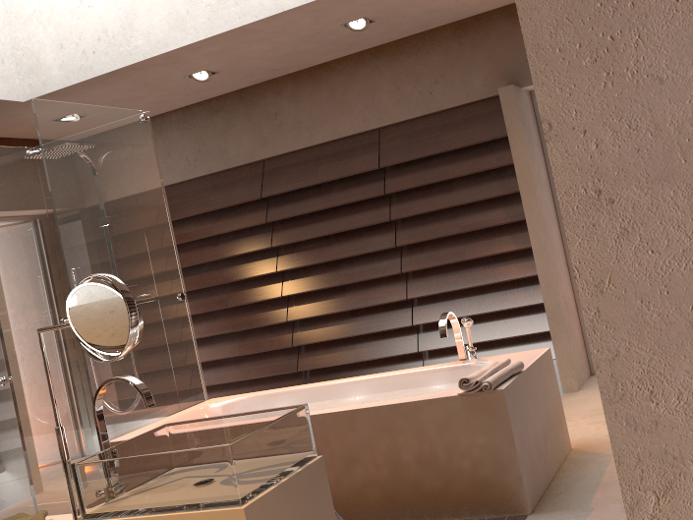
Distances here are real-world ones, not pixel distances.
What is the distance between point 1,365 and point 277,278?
2846 millimetres

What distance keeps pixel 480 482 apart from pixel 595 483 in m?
0.52

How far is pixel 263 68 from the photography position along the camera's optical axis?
586cm

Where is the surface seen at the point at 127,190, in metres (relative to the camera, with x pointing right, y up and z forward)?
(-1.19, 0.38, 4.77)

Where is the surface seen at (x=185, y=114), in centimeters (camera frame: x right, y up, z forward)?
(-126, 114, 686)

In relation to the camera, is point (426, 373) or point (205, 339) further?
point (205, 339)

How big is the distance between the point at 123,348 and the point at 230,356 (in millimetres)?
4999

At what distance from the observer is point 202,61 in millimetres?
5365

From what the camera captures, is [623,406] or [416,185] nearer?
[623,406]

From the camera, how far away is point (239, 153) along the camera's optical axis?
668 cm

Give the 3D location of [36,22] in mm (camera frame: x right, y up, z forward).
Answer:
(-1898, 1461, 5382)

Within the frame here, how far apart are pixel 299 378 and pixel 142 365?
216 centimetres

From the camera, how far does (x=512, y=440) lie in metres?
3.40

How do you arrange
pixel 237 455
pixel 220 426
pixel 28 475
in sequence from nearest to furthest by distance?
pixel 237 455, pixel 220 426, pixel 28 475

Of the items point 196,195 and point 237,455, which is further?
point 196,195

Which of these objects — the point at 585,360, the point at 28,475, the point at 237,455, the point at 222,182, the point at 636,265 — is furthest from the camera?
the point at 222,182

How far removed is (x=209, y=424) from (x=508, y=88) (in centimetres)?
393

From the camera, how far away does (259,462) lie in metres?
1.82

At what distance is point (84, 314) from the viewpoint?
183cm

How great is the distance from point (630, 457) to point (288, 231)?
5611 millimetres

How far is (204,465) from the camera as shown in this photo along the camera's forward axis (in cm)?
176

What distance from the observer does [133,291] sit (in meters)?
4.66

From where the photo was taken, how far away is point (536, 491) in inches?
139
